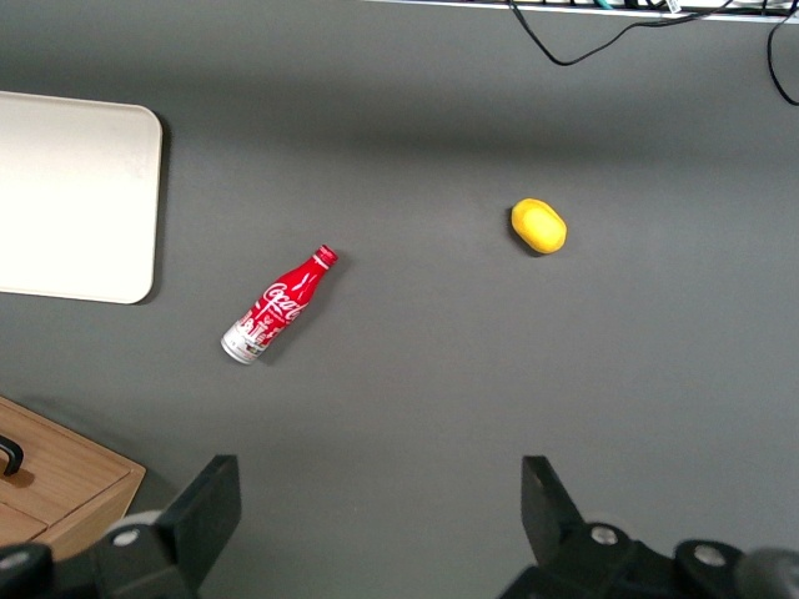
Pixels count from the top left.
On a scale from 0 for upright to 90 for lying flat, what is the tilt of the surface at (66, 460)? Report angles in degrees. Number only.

3

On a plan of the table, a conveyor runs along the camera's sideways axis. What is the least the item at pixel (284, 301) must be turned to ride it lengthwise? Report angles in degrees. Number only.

45

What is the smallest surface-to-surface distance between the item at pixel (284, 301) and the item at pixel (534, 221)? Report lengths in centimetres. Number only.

23.4

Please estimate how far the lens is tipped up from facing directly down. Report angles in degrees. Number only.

4

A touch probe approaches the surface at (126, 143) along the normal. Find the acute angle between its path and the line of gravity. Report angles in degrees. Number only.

1

